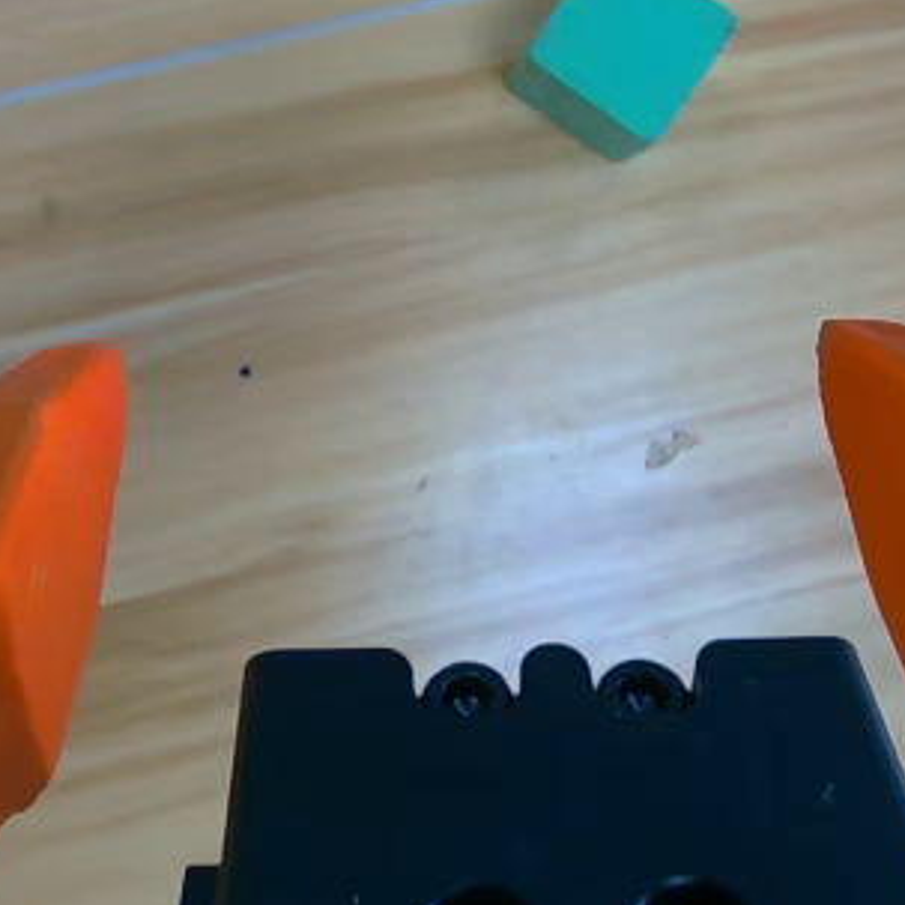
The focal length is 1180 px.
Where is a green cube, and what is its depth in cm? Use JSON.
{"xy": [622, 55], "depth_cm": 29.3}
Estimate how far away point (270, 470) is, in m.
0.330
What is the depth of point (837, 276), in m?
0.338
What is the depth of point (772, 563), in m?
0.337
